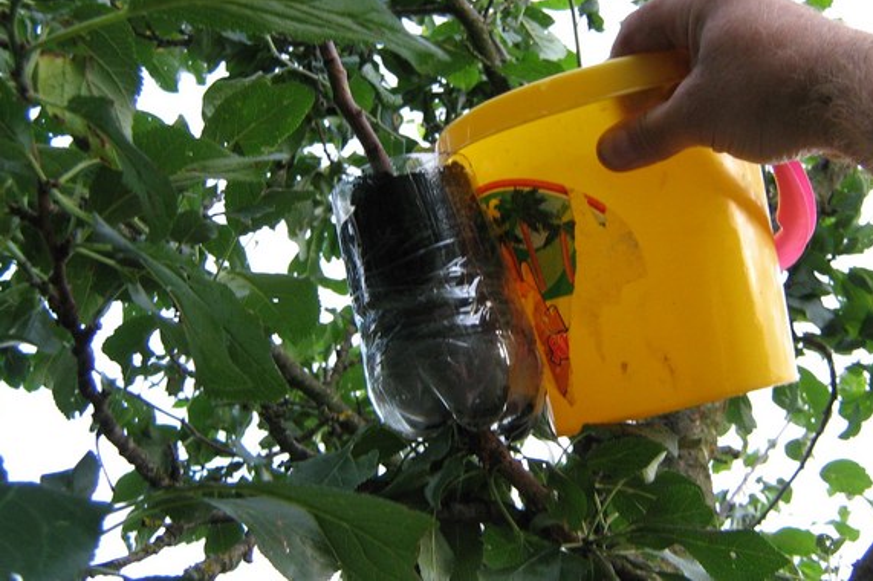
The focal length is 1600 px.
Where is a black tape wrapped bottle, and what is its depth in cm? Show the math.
Location: (434, 301)
Endpoints: (389, 176), (480, 427)
Apparent size = √((480 − 389)² + (427 − 176)²) = 267 px
Real size ≈ 12.5 cm
Distance from the camera = focal length × real size / apparent size = 1600 × 12.5 / 267 = 74.9 cm
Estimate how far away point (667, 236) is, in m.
0.778
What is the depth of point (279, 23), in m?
0.545
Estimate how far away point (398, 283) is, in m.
0.750
